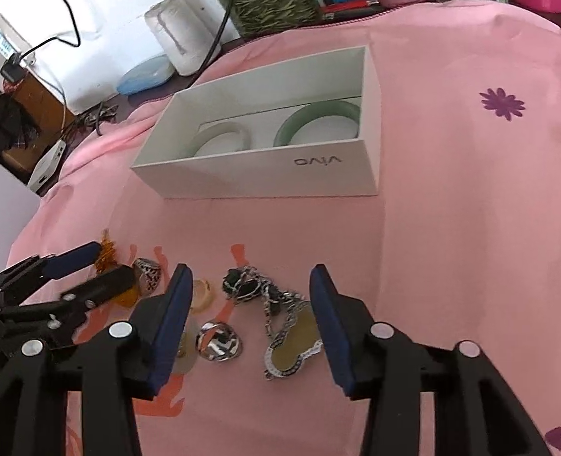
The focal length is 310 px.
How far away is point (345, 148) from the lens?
5.72 inches

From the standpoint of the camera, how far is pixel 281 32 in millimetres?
295

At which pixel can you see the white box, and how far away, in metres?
(277,170), 0.176 metres

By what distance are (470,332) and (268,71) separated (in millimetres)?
220

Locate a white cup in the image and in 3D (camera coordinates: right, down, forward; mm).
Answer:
(180, 31), at (-129, -261, 331)

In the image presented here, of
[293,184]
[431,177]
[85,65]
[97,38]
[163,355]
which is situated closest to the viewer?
[163,355]

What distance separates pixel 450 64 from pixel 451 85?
0.091 feet

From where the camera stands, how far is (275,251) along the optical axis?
18.5 centimetres

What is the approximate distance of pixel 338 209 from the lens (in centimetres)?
18.0

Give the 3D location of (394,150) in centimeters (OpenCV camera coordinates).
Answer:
(7.4, -4.7, 18.1)

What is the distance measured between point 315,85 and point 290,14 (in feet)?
0.444

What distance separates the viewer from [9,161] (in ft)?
5.439

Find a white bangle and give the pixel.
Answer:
(220, 135)

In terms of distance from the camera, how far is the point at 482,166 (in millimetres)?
149

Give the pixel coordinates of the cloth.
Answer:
(501, 220)

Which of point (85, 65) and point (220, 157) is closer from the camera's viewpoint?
point (220, 157)

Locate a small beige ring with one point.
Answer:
[203,292]

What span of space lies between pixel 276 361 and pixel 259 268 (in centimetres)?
5.9

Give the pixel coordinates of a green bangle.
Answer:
[315,113]

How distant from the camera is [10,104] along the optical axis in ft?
4.864

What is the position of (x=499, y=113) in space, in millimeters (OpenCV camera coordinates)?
(150, -71, 156)

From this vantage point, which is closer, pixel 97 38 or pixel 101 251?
pixel 101 251

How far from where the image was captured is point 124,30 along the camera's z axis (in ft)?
1.276
